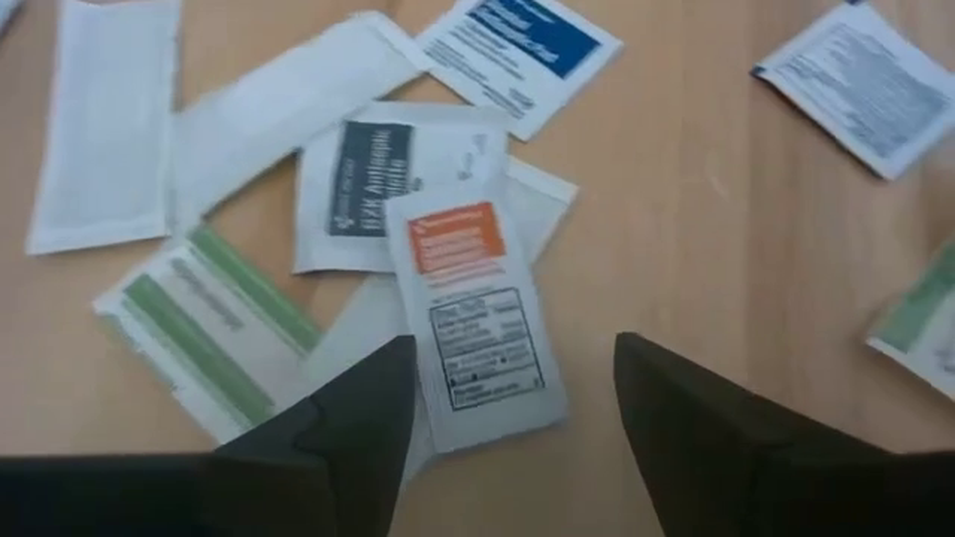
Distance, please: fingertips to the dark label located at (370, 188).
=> 2.3 in
